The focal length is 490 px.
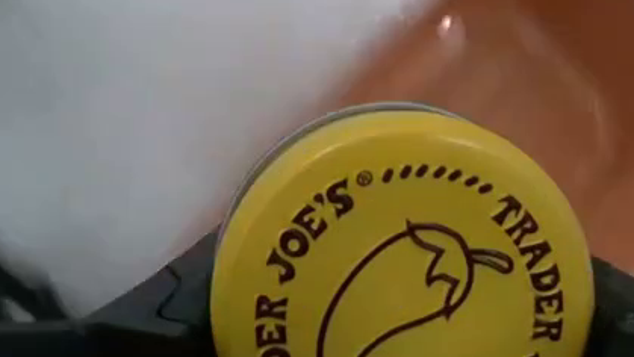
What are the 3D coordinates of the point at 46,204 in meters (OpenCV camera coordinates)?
(-0.168, 0.016, 0.309)

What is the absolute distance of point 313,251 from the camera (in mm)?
65

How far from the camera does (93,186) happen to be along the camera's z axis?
1.016 feet

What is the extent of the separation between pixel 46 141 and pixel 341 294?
29.5 cm

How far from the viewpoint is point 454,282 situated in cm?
6.6

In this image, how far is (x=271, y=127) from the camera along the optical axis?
1.024 feet

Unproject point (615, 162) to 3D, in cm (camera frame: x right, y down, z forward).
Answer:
(19.3, -1.0, 31.1)

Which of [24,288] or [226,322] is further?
[24,288]

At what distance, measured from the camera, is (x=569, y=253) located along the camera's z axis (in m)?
0.066

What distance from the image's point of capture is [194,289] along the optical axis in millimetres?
69

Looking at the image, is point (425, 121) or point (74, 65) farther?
point (74, 65)

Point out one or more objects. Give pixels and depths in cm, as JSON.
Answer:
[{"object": "yellow-lidded spice jar", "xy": [403, 271], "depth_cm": 6.5}]

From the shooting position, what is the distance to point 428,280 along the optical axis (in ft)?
0.216

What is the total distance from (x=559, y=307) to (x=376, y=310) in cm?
2.5

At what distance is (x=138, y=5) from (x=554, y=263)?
29.5 cm

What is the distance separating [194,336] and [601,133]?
0.329 m

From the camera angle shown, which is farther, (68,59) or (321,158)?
(68,59)

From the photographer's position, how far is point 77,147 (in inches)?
12.03
